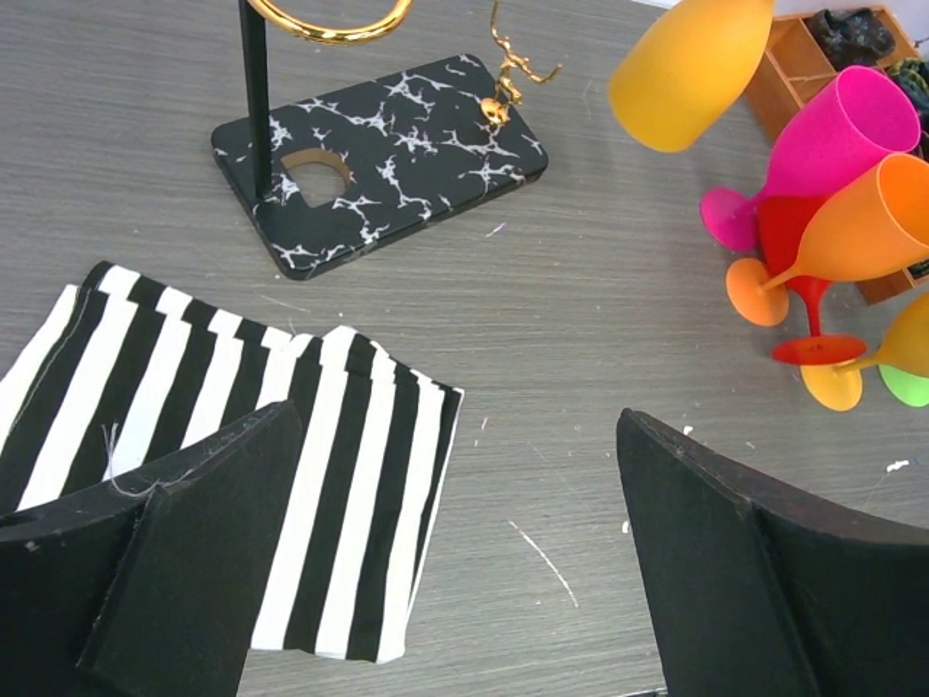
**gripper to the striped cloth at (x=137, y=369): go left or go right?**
Left.

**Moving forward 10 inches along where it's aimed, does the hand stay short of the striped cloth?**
No.

